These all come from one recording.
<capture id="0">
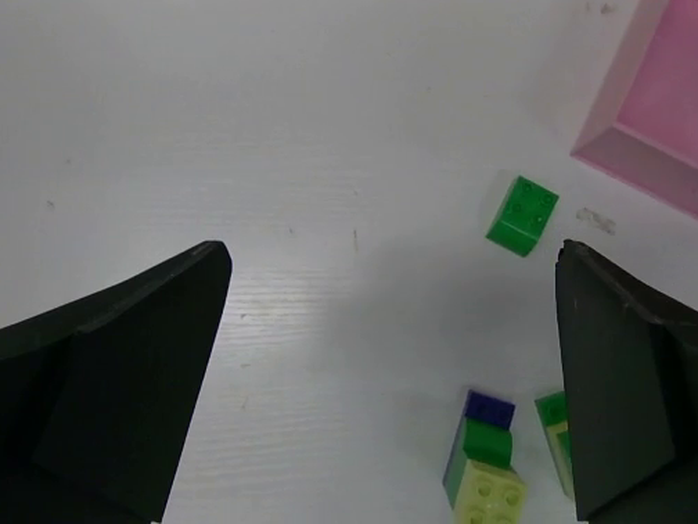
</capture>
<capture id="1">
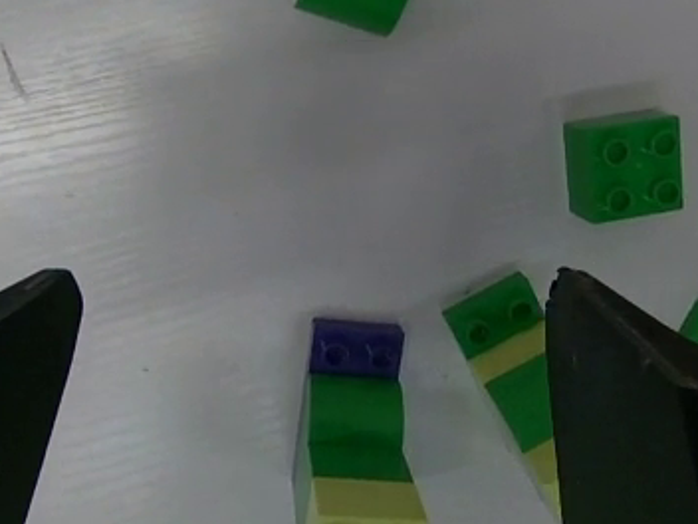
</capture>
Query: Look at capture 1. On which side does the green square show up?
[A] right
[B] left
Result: A
